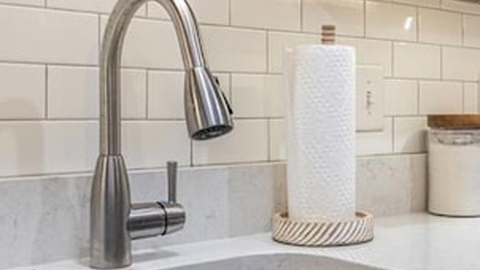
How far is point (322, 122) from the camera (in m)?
1.154
